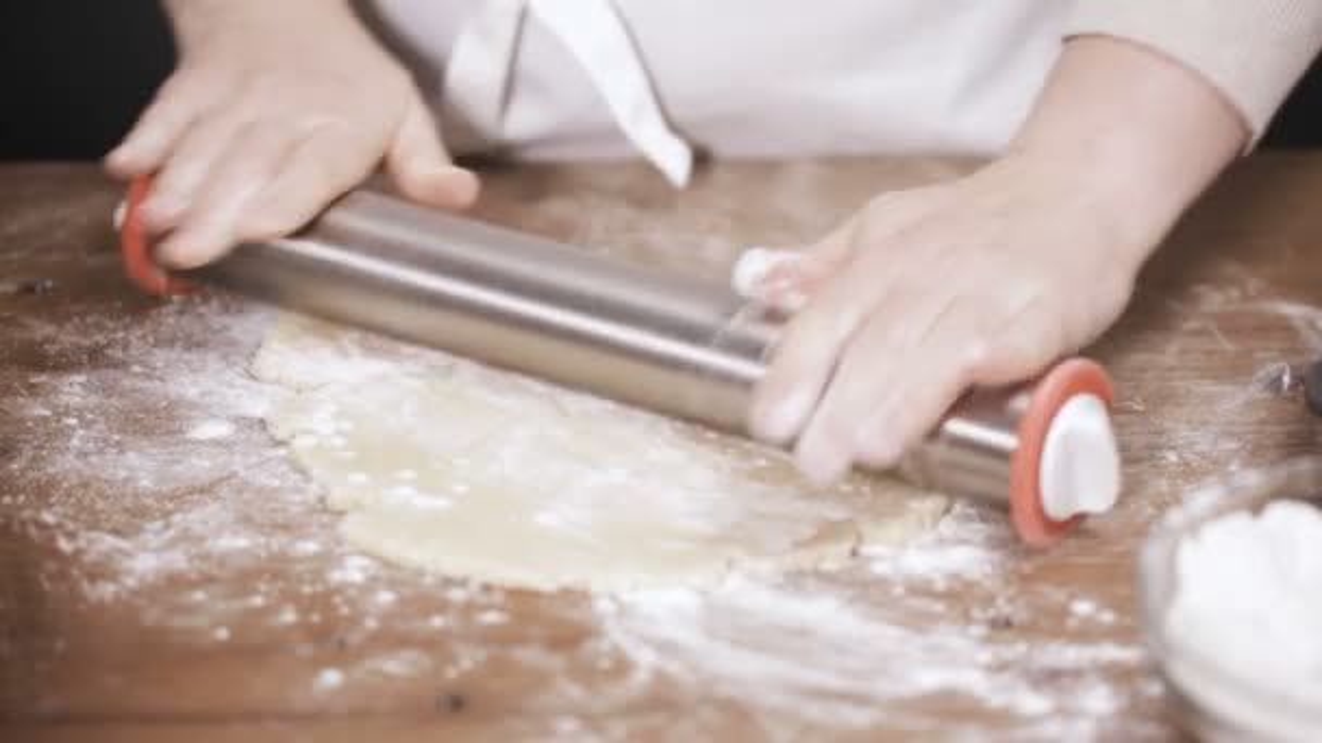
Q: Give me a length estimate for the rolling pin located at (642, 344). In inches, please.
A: Approx. 16.1in.
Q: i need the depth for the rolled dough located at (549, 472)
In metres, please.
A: Approx. 1.008m.
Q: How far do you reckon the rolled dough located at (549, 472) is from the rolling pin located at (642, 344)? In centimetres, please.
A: Approx. 6.4cm.
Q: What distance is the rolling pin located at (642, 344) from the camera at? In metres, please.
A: Approx. 1.001m.
